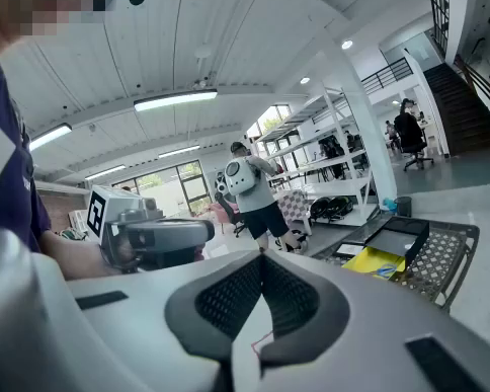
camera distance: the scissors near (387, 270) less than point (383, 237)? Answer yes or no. yes
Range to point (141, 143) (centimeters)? ~358.2 cm
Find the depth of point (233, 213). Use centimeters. ~348.8 cm
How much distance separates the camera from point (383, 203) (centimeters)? ~153.5 cm
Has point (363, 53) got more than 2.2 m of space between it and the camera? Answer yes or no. yes
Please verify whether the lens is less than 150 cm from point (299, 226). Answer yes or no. no
